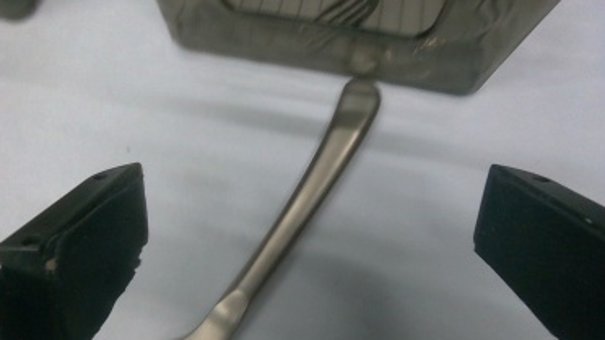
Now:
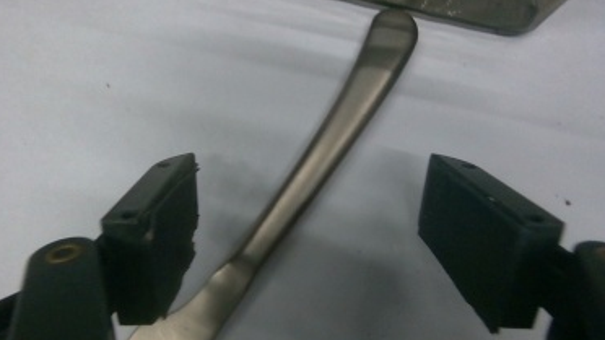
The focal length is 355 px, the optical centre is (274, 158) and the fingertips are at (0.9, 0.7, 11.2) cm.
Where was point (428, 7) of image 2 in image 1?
[389, 76]
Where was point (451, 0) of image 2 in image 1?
[407, 70]
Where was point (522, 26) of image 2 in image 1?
[467, 88]
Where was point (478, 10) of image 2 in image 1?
[430, 77]
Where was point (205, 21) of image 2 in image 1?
[206, 93]
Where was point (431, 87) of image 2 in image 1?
[395, 141]
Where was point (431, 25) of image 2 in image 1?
[393, 90]
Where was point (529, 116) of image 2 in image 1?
[478, 163]
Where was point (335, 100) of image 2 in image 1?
[314, 156]
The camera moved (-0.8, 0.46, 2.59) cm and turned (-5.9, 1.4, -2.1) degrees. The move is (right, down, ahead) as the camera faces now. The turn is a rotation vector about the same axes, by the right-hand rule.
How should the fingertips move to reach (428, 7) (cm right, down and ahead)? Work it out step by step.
Same point in image 1: (389, 76)
Lens distortion: small
Without the rotation = (389, 76) rotated by (5.9, -1.4, 2.1) degrees = (386, 41)
Shift in x = 386 - 428 = -42 px
Pixels from centre = 386 - 274 = 112 px
Depth = (focal length * move right - pixels from centre * move ahead) / shift = (355 * (-0.8) - 112 * 2.59) / (-42) = (-284 - 290.08) / (-42) = -574.08 / (-42) = 13.7 cm
Right of the camera = (x - centre x) * depth / focal length = (428 - 274) * 13.7 / 355 = 5.9 cm
Down from the camera = (y - centre y) * depth / focal length = (7 - 158) * 13.7 / 355 = -5.8 cm
From the fingertips = (right, down, depth) - fingertips = (5.9, -5.8, 13.7) - (0.9, 0.7, 11.2) = (5.0, -6.5, 2.5) cm
Would closing now pinch that exact spot? no
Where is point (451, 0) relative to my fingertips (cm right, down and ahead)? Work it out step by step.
Same point in image 1: (407, 70)
Lens distortion: small
Without the rotation = (407, 70) rotated by (5.9, -1.4, 2.1) degrees = (405, 36)
Shift in x = 405 - 451 = -46 px
Pixels from centre = 405 - 274 = 131 px
Depth = (focal length * move right - pixels from centre * move ahead) / shift = (355 * (-0.8) - 131 * 2.59) / (-46) = (-284 - 339.29) / (-46) = -623.29 / (-46) = 13.5 cm
Right of the camera = (x - centre x) * depth / focal length = (451 - 274) * 13.5 / 355 = 6.7 cm
Down from the camera = (y - centre y) * depth / focal length = (0 - 158) * 13.5 / 355 = -6.0 cm
From the fingertips = (right, down, depth) - fingertips = (6.7, -6.0, 13.5) - (0.9, 0.7, 11.2) = (5.8, -6.7, 2.3) cm
Would closing now pinch that exact spot? no
